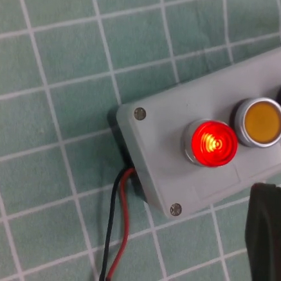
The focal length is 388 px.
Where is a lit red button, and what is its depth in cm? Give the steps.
Position in the image: (213, 143)
Edge pixels: (184, 143), (236, 143)
Apparent size = 236 - 184 = 52 px
Physical size ≈ 2.8 cm
Depth = focal length · physical size / apparent size = 388 · 2.8 / 52 = 20.9 cm
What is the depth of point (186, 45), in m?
0.288
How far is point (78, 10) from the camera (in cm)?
27.0
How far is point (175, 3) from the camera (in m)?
0.286
